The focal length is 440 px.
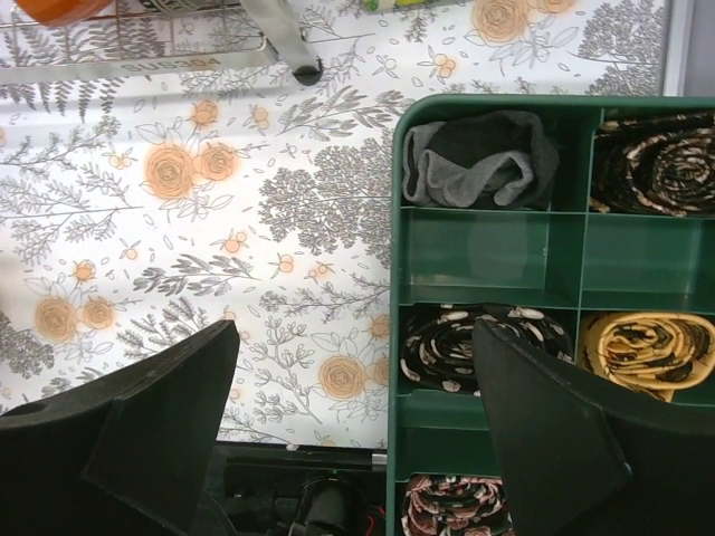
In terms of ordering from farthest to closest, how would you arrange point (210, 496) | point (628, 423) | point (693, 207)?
point (210, 496), point (693, 207), point (628, 423)

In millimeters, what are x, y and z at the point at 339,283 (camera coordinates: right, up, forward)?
(-15, -8, 357)

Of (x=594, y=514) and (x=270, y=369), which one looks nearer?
(x=594, y=514)

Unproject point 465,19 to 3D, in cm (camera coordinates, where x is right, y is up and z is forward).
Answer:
(7.8, 18.4, 31.6)

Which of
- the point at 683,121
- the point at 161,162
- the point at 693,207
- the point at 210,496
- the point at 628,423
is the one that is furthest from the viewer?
the point at 210,496

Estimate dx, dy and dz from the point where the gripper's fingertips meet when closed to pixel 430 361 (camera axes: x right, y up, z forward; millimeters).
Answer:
(51, -42, 153)

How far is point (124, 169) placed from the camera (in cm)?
35.8

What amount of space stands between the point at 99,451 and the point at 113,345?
1.186 feet

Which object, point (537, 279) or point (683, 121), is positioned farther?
point (537, 279)

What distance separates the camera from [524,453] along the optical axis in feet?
0.334

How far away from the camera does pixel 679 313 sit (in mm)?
266

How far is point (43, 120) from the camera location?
14.10 inches

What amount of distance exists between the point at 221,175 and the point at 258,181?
3.1 centimetres

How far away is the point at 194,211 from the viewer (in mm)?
359

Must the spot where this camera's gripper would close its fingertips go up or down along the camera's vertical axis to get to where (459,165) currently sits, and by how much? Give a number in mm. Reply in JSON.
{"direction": "up", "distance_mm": 91}

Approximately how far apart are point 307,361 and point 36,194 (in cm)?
27.1

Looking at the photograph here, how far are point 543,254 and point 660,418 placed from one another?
286 millimetres

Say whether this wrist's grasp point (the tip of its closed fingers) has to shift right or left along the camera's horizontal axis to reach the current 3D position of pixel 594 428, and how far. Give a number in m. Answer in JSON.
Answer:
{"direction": "right", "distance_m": 0.040}

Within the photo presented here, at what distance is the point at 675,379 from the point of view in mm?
282

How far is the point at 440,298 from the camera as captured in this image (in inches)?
11.52

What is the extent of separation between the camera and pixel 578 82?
0.315 meters

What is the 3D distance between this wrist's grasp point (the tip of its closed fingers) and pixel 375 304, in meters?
0.208

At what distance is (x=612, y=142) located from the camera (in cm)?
28.3

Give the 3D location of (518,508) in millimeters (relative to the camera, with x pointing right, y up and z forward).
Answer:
(39, -57, 106)

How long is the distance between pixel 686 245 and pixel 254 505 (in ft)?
1.366

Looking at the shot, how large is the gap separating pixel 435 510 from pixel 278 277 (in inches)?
8.41

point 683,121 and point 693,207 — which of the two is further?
point 693,207
